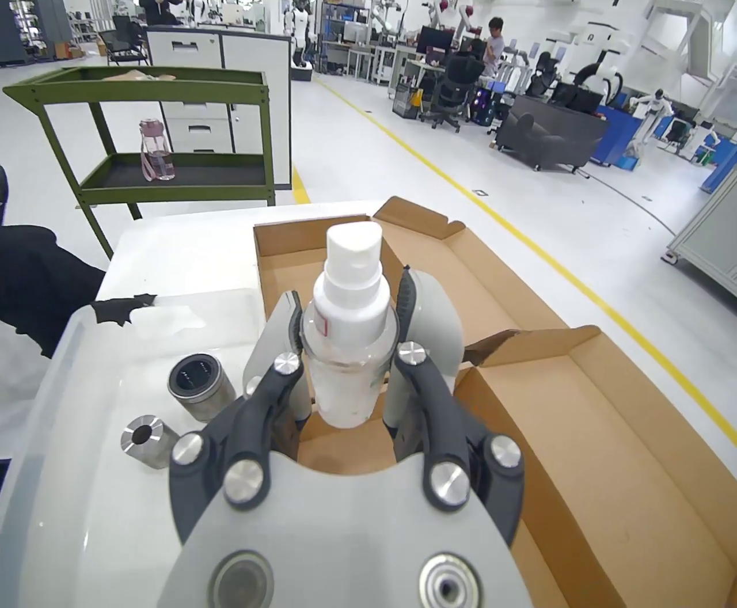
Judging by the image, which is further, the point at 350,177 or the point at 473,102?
the point at 473,102

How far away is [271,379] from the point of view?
0.274ft

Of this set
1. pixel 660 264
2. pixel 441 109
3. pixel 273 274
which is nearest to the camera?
pixel 273 274

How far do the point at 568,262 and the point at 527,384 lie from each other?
72.08 inches

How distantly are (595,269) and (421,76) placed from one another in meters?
3.470

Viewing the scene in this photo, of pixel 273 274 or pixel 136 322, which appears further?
pixel 273 274

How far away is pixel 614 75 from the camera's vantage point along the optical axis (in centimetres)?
238.4

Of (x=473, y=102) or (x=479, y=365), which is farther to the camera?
(x=473, y=102)

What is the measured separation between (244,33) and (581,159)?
3.471 meters

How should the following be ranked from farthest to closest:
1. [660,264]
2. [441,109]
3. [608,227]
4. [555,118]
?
[441,109]
[555,118]
[608,227]
[660,264]

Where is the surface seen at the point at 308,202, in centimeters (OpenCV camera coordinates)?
(-36.6, -59.0, 187.0)

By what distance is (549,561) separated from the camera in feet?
0.766

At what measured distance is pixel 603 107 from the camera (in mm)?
3001

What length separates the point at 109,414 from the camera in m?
0.297

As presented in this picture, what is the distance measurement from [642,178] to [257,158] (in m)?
4.828

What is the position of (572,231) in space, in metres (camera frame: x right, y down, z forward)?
(1.610, -0.445, 2.044)

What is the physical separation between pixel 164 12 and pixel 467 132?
4.214 m

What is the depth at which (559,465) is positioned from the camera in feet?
0.815

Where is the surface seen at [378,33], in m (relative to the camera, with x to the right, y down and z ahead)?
(0.292, -4.489, 4.626)

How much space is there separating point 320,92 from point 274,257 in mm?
4861

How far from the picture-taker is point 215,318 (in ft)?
1.098

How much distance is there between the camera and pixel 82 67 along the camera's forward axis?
80.5 cm

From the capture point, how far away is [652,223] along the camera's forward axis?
2.408 m
